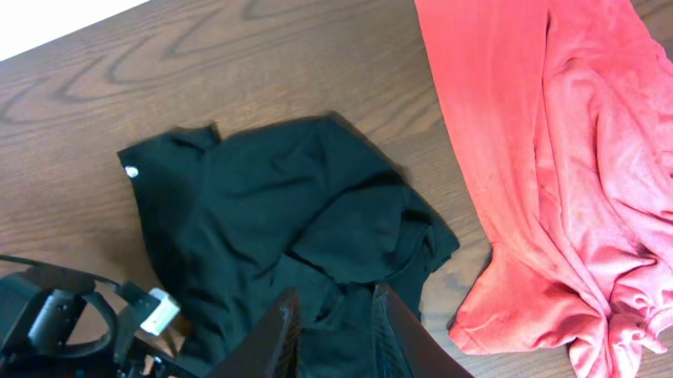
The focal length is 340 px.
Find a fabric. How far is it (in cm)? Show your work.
Pixel: (279, 209)
Endpoints: (153, 265), (453, 236)
Size in pixels = √((453 − 153)² + (265 − 236)²) = 301 px
True size ≈ 40.2 cm
Distance from the camera = focal length × true size ÷ size in pixels = 340 × 40.2 ÷ 301 = 45.4 cm
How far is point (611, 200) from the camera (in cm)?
38.4
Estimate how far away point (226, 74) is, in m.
0.505
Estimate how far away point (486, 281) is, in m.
0.402
